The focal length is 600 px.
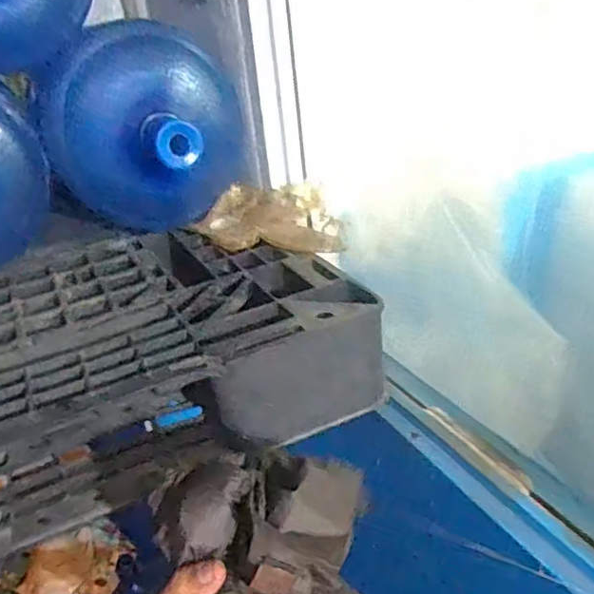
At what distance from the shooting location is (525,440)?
4.179ft

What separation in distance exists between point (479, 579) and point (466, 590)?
5.1cm

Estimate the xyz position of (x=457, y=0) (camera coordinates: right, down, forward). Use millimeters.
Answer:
(363, -657, 1424)

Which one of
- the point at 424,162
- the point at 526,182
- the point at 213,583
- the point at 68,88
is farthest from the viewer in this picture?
the point at 526,182

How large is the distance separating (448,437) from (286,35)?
21.25 inches

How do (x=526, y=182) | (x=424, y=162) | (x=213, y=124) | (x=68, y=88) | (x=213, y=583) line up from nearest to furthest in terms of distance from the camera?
(x=213, y=583), (x=68, y=88), (x=213, y=124), (x=424, y=162), (x=526, y=182)

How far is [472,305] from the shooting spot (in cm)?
126.9

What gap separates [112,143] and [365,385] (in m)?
0.486

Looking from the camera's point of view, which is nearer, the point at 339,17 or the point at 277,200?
the point at 277,200

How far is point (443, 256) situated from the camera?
4.176ft

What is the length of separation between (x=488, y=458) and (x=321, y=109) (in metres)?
0.813

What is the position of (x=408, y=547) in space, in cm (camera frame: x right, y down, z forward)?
(28.5, 64.4, 145.9)

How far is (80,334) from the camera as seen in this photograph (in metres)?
0.661

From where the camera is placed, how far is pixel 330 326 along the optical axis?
594mm

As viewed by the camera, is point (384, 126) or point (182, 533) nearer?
point (182, 533)

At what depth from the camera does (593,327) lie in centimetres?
147.3

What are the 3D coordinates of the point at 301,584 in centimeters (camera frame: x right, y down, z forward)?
(0.3, 17.5, 34.6)

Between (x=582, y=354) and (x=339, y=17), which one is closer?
(x=339, y=17)

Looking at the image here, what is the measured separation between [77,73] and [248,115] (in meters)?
0.220

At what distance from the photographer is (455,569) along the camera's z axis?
1.364 meters

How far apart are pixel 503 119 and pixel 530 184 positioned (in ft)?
0.749

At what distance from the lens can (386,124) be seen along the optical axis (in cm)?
134.6

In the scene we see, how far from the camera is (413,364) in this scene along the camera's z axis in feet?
4.361
